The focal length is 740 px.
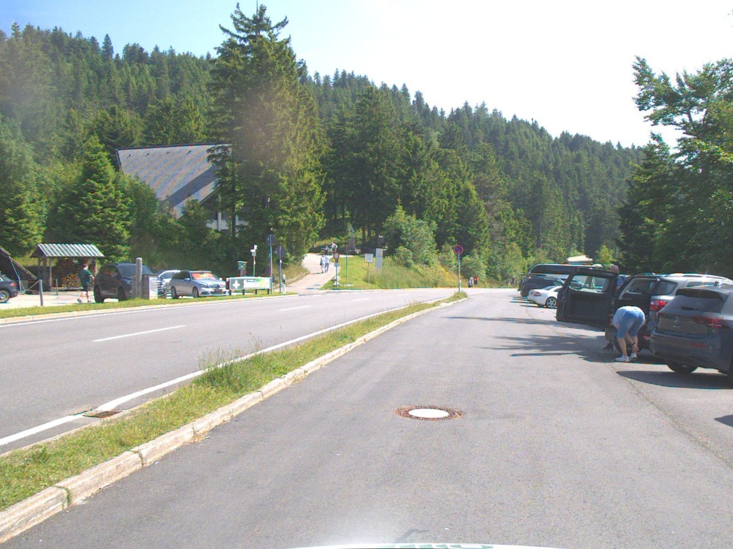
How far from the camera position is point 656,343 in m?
11.6

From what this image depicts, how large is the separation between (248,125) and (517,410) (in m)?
56.2

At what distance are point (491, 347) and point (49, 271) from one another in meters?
41.0

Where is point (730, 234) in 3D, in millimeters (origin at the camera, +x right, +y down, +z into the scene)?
(9109, -940, 18188)

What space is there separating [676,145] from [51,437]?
1012 inches

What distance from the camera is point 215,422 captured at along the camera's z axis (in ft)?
23.7

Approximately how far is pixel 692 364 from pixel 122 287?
2426cm

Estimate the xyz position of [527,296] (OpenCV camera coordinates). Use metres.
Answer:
(9.52, 1.27, 43.37)

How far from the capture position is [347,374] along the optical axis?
1089 cm

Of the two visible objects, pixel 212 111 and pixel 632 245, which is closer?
pixel 632 245

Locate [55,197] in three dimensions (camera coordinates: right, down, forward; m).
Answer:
(-23.15, -5.49, 56.02)

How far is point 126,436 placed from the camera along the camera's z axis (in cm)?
610

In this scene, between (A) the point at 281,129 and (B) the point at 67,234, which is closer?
(B) the point at 67,234

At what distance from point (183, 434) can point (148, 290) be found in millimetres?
21090

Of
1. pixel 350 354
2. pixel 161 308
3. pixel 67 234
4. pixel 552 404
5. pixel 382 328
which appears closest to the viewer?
pixel 552 404

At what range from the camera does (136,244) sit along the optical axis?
56.6m

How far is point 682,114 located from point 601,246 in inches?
1392

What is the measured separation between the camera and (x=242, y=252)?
60.0 m

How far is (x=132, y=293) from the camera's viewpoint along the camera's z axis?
26.7 meters

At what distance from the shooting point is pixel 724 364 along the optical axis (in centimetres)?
1042

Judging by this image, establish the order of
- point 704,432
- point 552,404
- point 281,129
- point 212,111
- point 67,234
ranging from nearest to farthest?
point 704,432 < point 552,404 < point 67,234 < point 281,129 < point 212,111

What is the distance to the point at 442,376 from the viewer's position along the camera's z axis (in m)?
10.8
